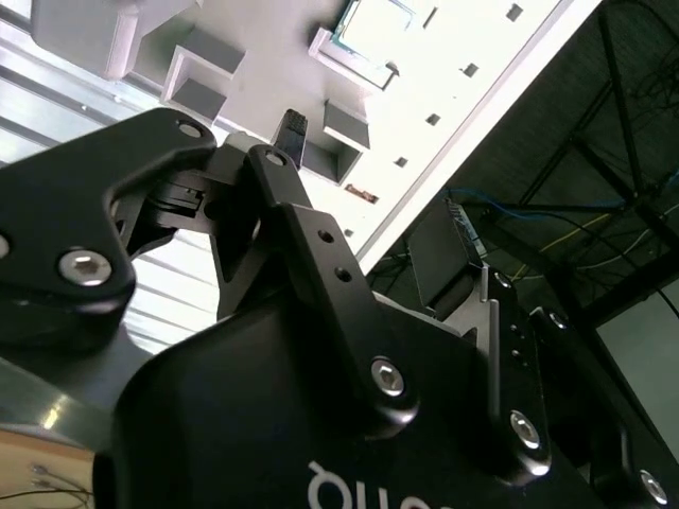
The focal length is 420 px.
* **the cpu at x=371, y=27 depth (from camera) (mm):** 244
* **depth reading for pixel x=371, y=309 (mm):** 80
* **farther object (pixel x=84, y=161 | pixel x=73, y=457):** pixel x=73, y=457
* **pixel x=355, y=310 depth from viewpoint (mm):** 78
* **3D dist pixel x=355, y=310 to pixel x=371, y=309 (mm):** 4
* **far object pixel x=519, y=365 vs pixel x=622, y=20:** pixel x=622, y=20
